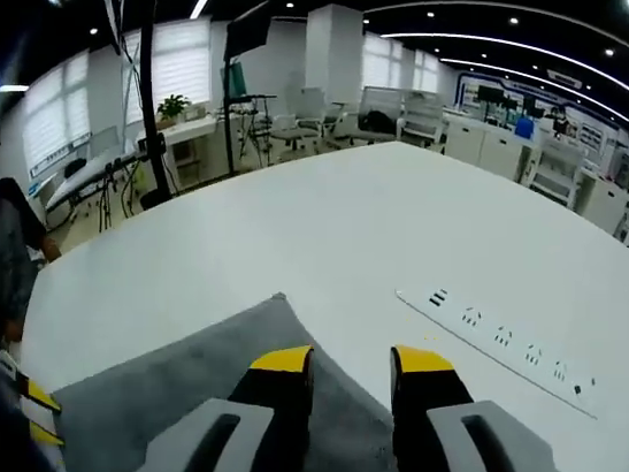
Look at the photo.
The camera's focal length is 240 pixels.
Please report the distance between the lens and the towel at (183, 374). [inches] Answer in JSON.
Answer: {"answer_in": 6.6}
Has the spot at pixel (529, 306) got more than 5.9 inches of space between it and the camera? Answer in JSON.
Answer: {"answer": true}
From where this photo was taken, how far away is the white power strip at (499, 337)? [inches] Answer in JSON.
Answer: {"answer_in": 6.9}
